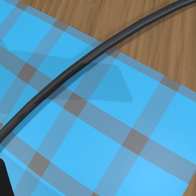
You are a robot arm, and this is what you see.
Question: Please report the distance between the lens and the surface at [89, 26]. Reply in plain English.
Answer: I'd estimate 7.1 in.

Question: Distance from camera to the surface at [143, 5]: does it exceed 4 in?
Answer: yes

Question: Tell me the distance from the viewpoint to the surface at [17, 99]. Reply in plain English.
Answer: The surface at [17, 99] sits about 7.0 in away.

